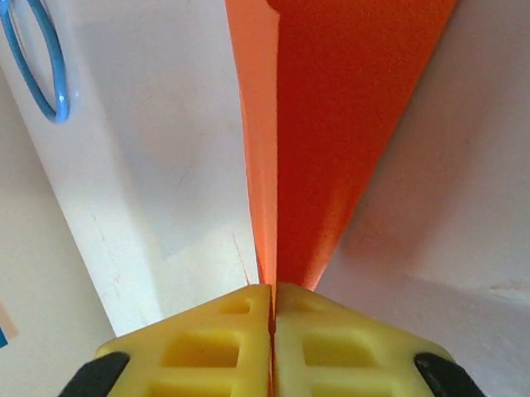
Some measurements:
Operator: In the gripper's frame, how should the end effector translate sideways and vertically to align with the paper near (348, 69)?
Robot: Right: 0.015 m, then up: 0.046 m.
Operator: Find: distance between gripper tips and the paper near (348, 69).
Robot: About 0.052 m.
